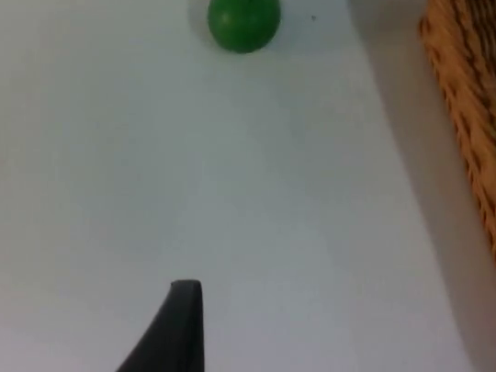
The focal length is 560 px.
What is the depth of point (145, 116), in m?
0.346
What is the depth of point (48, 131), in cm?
33.7
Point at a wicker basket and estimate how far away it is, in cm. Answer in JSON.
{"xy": [459, 69], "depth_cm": 31.6}
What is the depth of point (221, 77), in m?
0.355
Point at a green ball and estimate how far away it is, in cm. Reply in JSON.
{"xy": [243, 13], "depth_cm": 32.2}
